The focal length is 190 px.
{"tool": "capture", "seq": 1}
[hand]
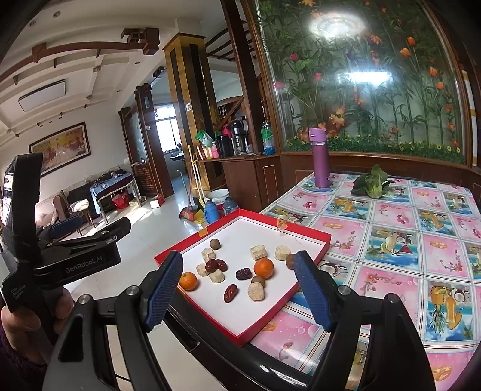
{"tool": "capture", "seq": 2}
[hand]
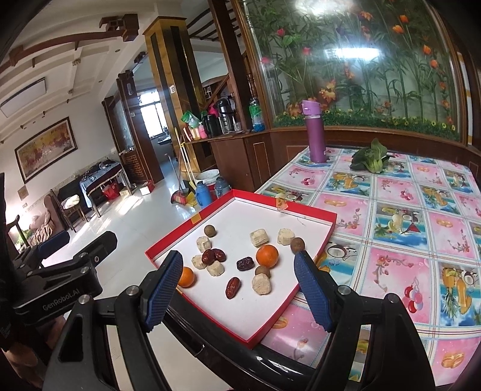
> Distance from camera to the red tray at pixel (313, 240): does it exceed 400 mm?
No.
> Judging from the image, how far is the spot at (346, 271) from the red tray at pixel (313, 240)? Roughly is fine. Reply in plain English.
The vector from the spot at (346, 271) to the red tray at pixel (313, 240) has a length of 81 mm.
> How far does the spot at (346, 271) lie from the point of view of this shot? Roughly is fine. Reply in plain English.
In camera coordinates, the spot at (346, 271) has a depth of 230 mm.
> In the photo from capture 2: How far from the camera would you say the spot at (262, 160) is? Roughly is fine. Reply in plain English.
From where the picture was taken, the spot at (262, 160) is about 1659 mm away.
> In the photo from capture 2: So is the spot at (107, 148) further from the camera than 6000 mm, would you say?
No.
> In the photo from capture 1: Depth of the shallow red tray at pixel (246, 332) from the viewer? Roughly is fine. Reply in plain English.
The shallow red tray at pixel (246, 332) has a depth from the camera of 179 mm.
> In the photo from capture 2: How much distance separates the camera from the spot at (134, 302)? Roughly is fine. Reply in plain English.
Relative to the camera, the spot at (134, 302) sits at a depth of 65 mm.
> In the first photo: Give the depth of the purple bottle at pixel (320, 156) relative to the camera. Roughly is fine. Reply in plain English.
The estimated depth of the purple bottle at pixel (320, 156) from the camera is 606 mm.
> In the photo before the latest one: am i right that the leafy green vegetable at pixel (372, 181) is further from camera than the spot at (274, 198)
No.
